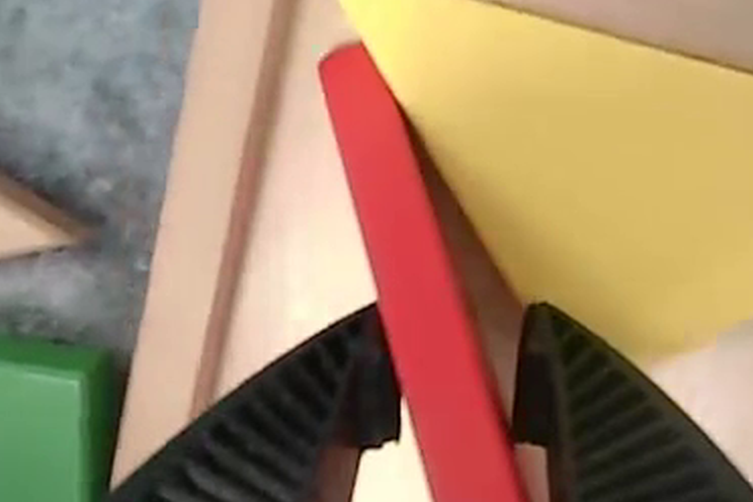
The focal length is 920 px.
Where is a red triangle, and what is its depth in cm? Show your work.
Location: (420, 254)
Opposite edges: (393, 358), (479, 334)
Apparent size = sqrt((479 - 393)**2 + (358 - 334)**2) = 89 px
True size ~ 1.1 cm
Distance from the camera = focal length * true size / apparent size = 920 * 1.1 / 89 = 11.4 cm
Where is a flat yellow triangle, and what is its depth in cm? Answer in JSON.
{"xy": [681, 181], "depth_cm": 12.4}
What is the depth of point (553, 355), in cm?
11.1
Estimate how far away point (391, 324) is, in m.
0.113
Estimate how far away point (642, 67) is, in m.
0.120
